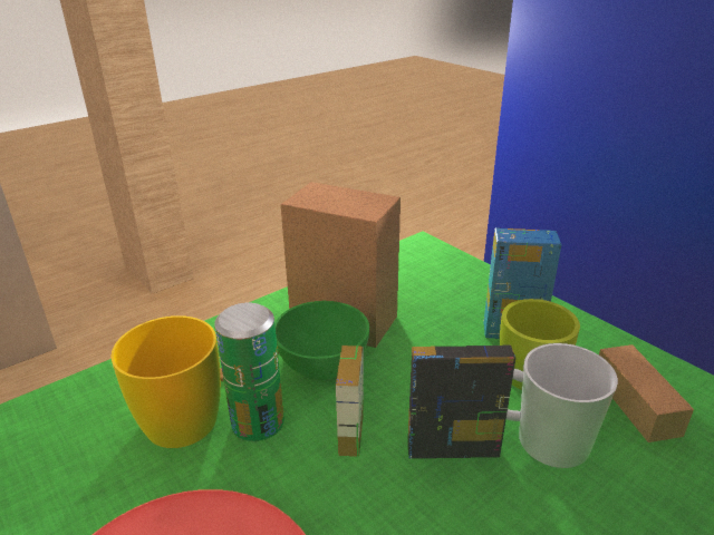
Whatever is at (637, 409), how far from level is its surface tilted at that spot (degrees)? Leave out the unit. 90
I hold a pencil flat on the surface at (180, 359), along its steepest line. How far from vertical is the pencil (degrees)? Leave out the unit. 7
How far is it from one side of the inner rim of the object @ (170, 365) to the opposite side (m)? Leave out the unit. 0.090
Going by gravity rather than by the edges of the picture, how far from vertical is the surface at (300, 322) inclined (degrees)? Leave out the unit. 20
